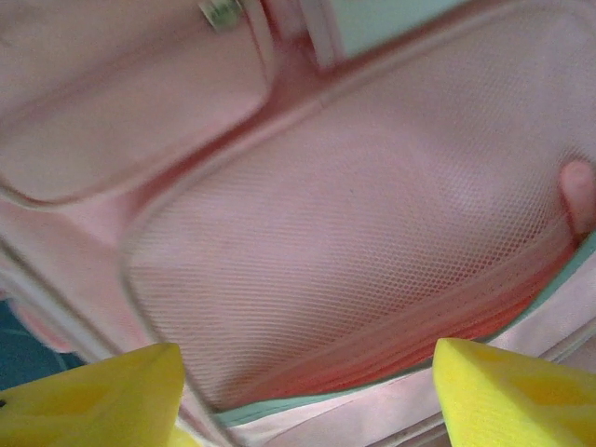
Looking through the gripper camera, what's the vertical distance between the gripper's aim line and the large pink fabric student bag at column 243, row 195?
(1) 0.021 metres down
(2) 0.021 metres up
(2)

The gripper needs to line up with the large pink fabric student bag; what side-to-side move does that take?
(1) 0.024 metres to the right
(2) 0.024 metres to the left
(2)

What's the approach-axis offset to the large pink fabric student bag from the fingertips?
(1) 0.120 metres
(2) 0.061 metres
(2)

